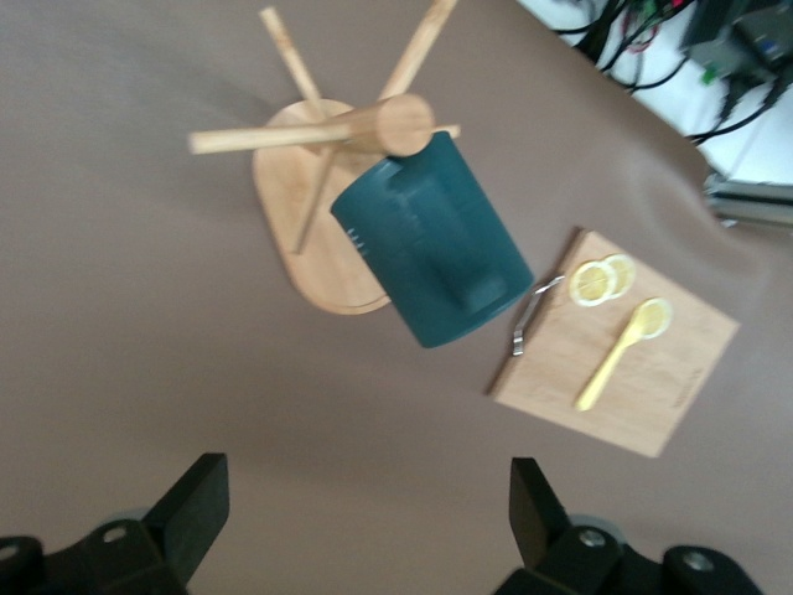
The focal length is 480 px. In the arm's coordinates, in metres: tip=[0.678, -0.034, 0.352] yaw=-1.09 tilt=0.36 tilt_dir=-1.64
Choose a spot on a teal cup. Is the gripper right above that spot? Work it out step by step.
Teal cup: pixel (416, 216)
Spot straight below the gripper: (282, 274)
Offset right in the image ~ 0.044 m
Offset up in the image ~ 0.082 m
Image right, in the arm's axes = (cos(yaw), sin(yaw)) = (cos(-1.09), sin(-1.09)) = (0.462, -0.887)
Image up, in the arm's axes = (-sin(yaw), cos(yaw)) = (0.887, 0.462)
Move = offset right * image right + offset up * image up = 0.044 * (0.462, -0.887) + 0.082 * (0.887, 0.462) = (0.093, -0.001) m
New position = tip + move = (0.678, -0.034) + (0.093, -0.001) = (0.771, -0.035) m
Length of the move = sqrt(0.093**2 + (-0.001)**2) = 0.093 m
Lined up (within 0.02 m)? 0.093 >= 0.02, so no
